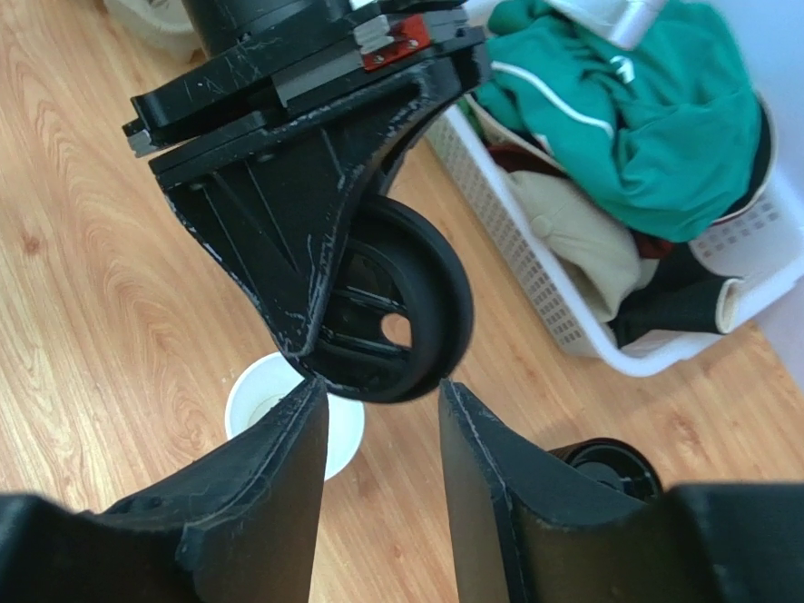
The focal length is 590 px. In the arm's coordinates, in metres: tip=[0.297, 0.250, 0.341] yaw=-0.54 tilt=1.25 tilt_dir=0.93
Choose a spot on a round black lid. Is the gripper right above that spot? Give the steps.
Round black lid: at (406, 306)
Where the gripper would land: (277, 492)
Error right in the picture ~ 0.020 m
Error up in the picture ~ 0.043 m
Picture right, in the arm's axes = (cos(yaw), sin(yaw)) = (cos(-0.54), sin(-0.54)) = (0.858, -0.514)
Picture up, in the arm's axes = (-sin(yaw), cos(yaw)) = (0.514, 0.858)
Move = error right * picture right + error up * picture up = 0.020 * (0.858, -0.514) + 0.043 * (0.514, 0.858) = (0.039, 0.027) m
New position = tip + move = (0.297, 0.250) + (0.039, 0.027) = (0.336, 0.277) m
Distance to move = sqrt(0.039**2 + 0.027**2) = 0.047 m
Lined up (within 0.02 m)? 0.047 >= 0.02, so no
